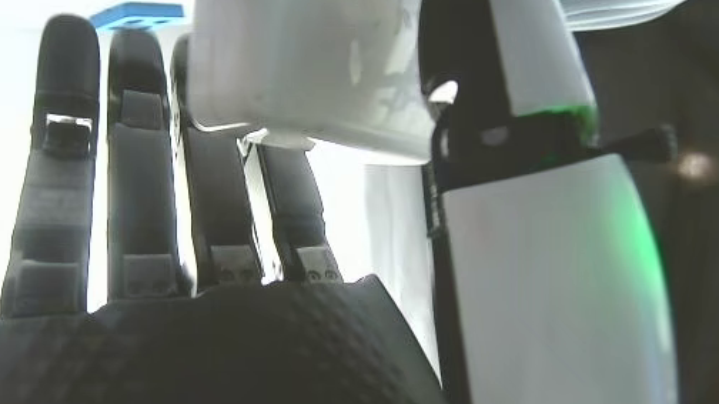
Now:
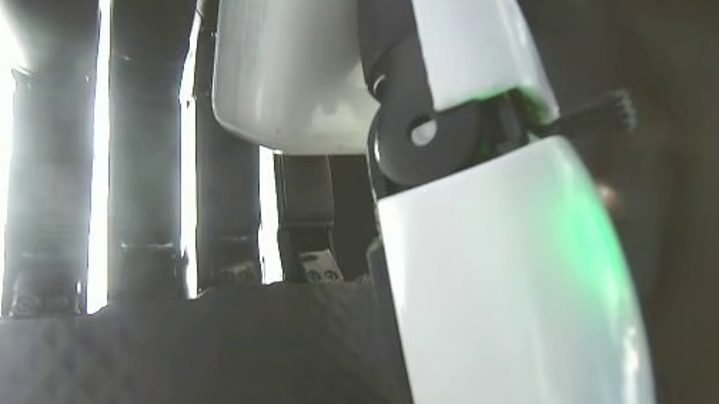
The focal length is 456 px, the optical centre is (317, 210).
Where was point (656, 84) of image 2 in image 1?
[710, 61]
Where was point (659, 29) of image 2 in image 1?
[698, 15]
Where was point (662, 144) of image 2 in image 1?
out of view
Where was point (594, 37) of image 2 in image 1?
[640, 36]
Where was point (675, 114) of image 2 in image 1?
out of view
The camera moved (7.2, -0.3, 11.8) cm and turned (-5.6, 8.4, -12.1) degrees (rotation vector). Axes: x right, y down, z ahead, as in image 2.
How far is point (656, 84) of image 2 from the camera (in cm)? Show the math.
In image 1: (710, 61)
Lens distortion: too large to triangulate
Depth by eye ≈ 53.5 cm
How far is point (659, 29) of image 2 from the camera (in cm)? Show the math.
In image 1: (698, 15)
Lens distortion: too large to triangulate
Depth by eye ≈ 51.5 cm
